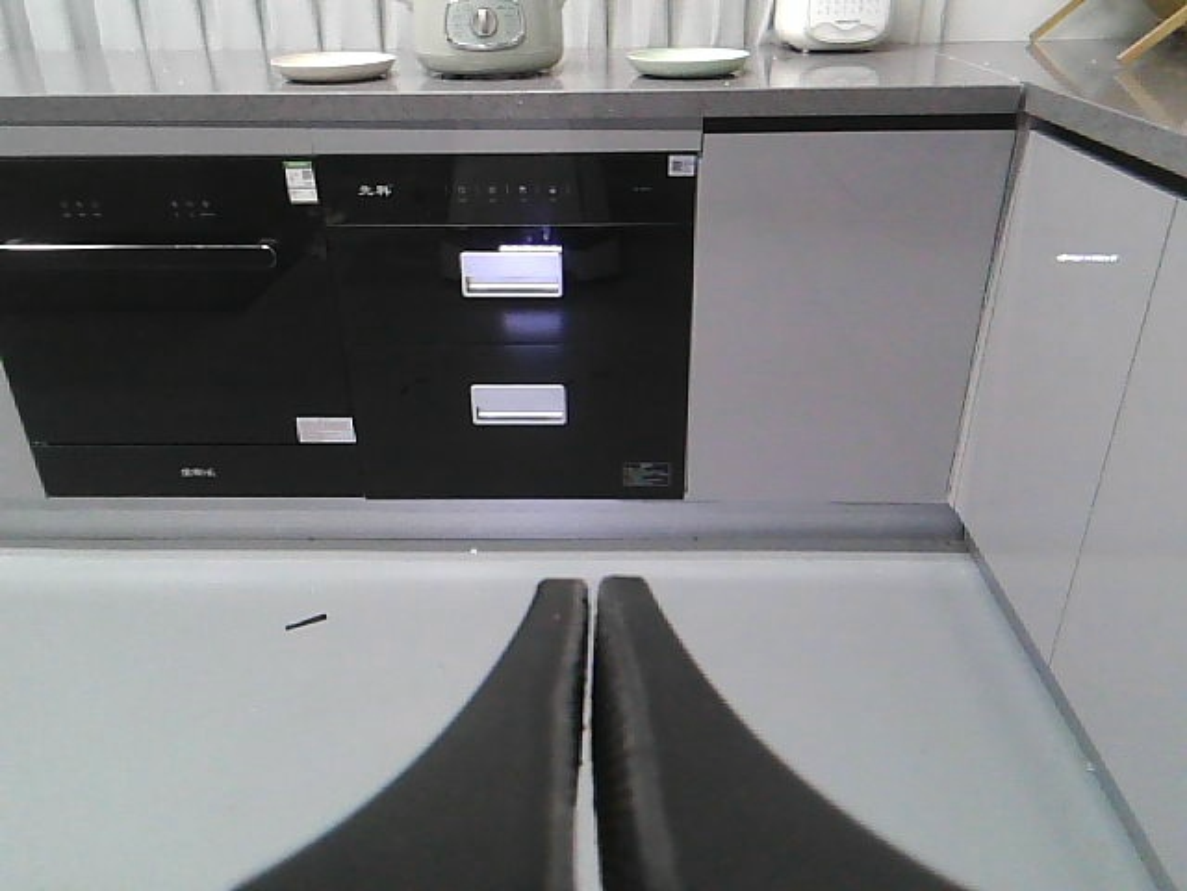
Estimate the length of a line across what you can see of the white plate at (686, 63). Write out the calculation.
True size ~ 16.9 cm
Edges: (633, 63), (742, 63)
Size in pixels = 742 - 633 = 109 px
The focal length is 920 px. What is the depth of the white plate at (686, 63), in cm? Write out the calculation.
Depth = focal length * true size / size in pixels = 920 * 16.9 / 109 = 142.6 cm
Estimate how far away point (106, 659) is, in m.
1.490
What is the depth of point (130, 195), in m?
1.438
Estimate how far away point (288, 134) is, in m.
1.388
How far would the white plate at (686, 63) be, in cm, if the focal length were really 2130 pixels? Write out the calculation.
Depth = focal length * true size / size in pixels = 2130 * 16.9 / 109 = 330.2 cm
